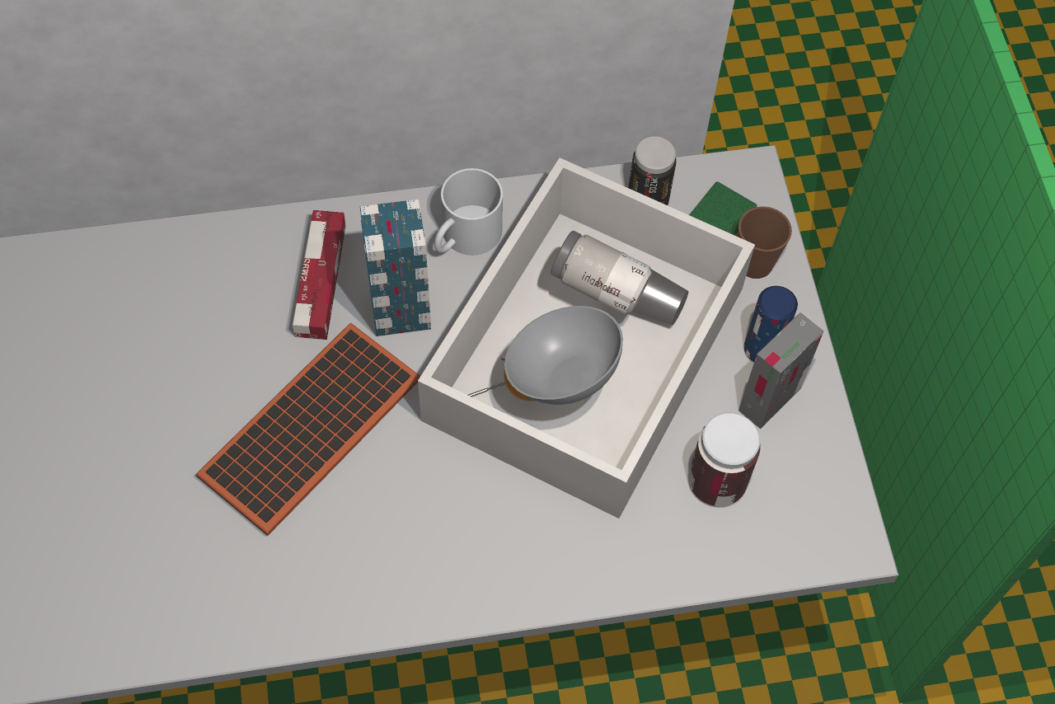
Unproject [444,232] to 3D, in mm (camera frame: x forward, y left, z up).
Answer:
(2150, 116, 167)

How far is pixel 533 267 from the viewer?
2.212 m

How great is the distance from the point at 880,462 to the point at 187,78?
1283 millimetres

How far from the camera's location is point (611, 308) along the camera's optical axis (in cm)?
218.3

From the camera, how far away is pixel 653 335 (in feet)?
7.099

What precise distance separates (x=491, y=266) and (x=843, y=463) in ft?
1.785

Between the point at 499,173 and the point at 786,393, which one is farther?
the point at 499,173

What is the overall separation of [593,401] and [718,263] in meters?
0.264

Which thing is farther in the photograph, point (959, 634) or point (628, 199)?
point (959, 634)

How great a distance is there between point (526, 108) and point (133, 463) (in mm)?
982

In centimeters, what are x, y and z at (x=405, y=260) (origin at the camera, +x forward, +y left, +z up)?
(199.2, 15.7, 11.9)

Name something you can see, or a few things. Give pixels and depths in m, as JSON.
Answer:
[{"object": "box", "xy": [319, 274], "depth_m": 2.160}]

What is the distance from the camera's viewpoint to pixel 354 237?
223.3 centimetres

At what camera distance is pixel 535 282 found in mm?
2201

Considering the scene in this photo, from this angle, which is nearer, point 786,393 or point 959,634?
point 786,393

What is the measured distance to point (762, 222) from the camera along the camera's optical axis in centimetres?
218.7

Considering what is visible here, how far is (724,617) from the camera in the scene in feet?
8.763

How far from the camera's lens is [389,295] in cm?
206.4
